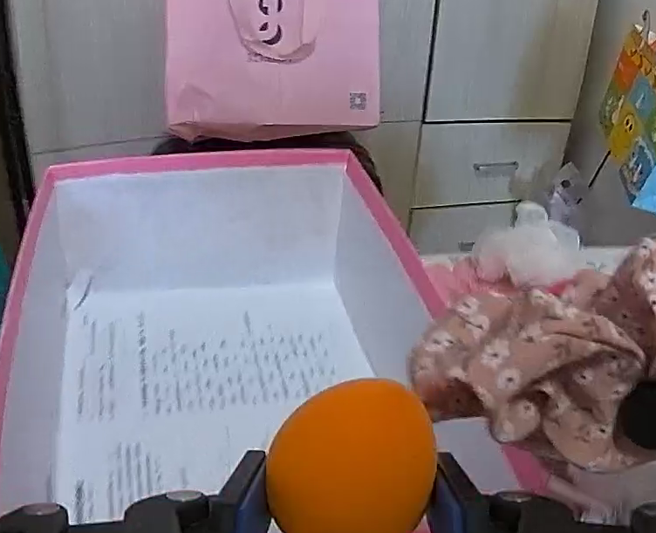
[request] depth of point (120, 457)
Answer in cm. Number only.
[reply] 33.8
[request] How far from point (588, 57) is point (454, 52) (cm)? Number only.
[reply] 30.5
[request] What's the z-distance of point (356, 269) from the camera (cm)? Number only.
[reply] 43.2
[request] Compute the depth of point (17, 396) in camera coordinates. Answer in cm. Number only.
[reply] 26.1
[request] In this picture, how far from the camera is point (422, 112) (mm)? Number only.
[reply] 1170
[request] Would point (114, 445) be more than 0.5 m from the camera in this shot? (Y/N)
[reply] N.
